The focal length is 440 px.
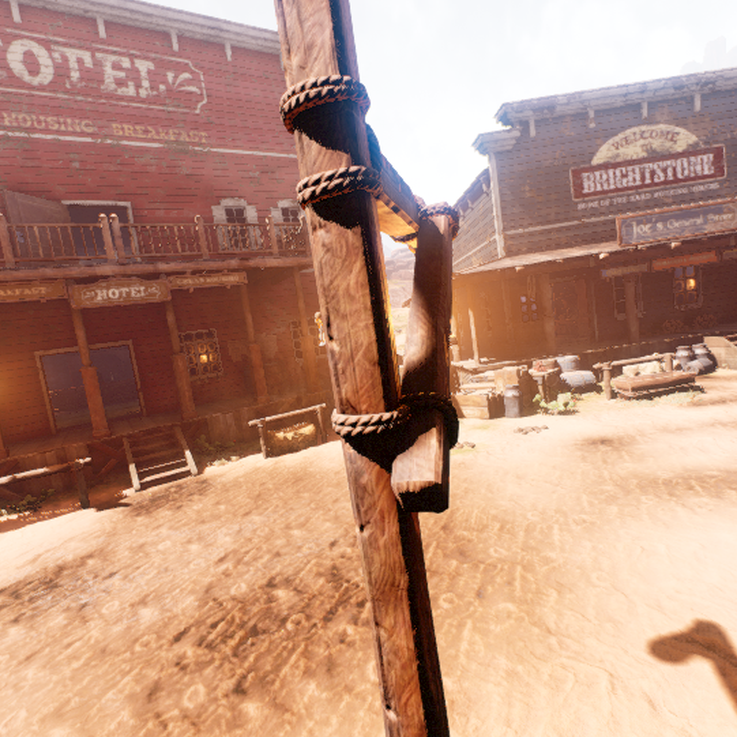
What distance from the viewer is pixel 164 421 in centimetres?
1102

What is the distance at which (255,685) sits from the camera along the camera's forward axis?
319 cm

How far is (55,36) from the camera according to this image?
11761 millimetres

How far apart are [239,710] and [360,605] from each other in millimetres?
1364

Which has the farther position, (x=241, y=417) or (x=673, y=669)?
(x=241, y=417)

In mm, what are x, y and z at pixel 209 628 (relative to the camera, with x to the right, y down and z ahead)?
(-1497, 2437, 3925)

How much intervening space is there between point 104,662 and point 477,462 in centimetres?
593

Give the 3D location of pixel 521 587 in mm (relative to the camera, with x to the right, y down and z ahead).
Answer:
(1388, 2016, 4021)

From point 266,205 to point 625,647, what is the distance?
1504cm

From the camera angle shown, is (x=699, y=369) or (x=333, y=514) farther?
(x=699, y=369)

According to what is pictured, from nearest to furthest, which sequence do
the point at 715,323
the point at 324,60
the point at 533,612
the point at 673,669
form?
the point at 324,60 → the point at 673,669 → the point at 533,612 → the point at 715,323

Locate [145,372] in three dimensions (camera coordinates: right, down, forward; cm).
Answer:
(-677, 14, 1281)

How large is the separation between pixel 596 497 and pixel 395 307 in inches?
1949

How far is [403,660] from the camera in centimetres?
127

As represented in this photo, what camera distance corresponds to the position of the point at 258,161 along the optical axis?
14837 millimetres

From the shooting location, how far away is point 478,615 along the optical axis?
12.2 feet

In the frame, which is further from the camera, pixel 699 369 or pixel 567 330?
pixel 567 330

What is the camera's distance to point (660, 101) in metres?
14.8

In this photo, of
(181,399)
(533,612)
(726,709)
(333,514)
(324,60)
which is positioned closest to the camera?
(324,60)

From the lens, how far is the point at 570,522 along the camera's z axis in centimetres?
515

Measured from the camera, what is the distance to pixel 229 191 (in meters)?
14.3

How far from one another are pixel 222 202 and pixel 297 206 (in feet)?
8.75

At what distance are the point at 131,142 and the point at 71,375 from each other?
13620 millimetres
